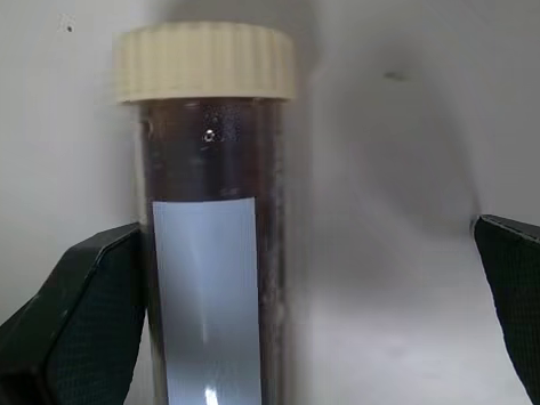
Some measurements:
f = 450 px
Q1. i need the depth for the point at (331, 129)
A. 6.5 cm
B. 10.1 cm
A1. B

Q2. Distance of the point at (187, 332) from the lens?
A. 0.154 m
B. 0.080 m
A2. B

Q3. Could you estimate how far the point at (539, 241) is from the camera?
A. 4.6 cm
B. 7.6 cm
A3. B

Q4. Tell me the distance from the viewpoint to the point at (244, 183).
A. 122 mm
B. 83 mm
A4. B

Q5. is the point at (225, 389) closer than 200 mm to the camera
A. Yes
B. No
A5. A

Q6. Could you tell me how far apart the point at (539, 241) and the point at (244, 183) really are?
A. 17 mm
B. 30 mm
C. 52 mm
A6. C

